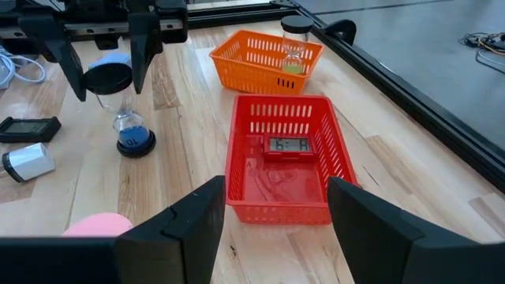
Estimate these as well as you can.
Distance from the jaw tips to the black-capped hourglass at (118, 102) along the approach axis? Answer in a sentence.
The forward offset of the black-capped hourglass at (118, 102) from the gripper's fingertips along the gripper's axis is 0.162 meters.
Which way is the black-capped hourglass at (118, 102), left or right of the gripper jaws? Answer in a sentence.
For alignment with the black-capped hourglass at (118, 102), the direction of travel is left.
